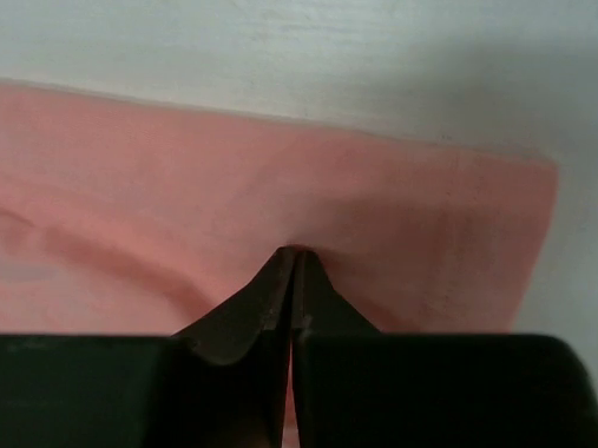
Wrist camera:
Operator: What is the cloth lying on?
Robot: The cloth is lying on a pale, whitish-grey surface.
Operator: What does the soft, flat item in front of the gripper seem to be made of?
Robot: It seems to be made of woven or knitted cloth.
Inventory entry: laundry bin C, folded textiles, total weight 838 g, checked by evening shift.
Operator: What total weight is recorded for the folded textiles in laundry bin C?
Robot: The recorded total weight is 838 g.
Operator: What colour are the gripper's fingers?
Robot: Black or very dark
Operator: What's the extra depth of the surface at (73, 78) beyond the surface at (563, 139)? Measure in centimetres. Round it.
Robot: By about 3 cm.
